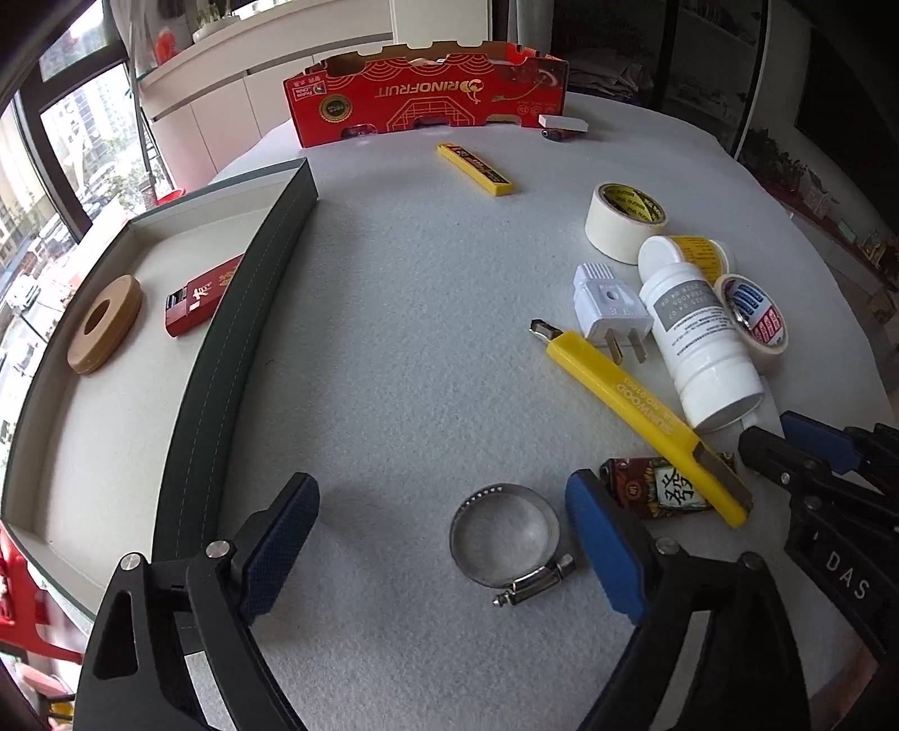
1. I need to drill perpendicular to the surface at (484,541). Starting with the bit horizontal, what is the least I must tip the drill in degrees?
89
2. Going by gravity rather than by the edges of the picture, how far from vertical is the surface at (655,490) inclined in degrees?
89
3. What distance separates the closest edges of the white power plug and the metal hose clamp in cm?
7
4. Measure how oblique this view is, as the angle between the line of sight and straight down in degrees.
32
